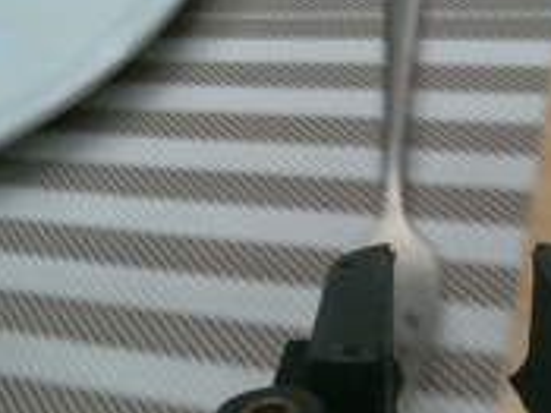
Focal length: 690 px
Q1. Give me the range from the camera to point column 524, row 33. Round it. Write numbers in words.
A1. Twenty centimetres.

Q2. Can you estimate how far the spoon at column 395, row 162 is from point column 347, row 80? Round it. Write numbers in words.
A2. Four centimetres.

Q3. From where this photo was taken, how far away is the spoon at column 395, row 162? Round it. Write numbers in words.
A3. Eighteen centimetres.

Q4. Out of point column 366, row 203 and point column 262, row 133, which is closer in?
A4. Point column 366, row 203.

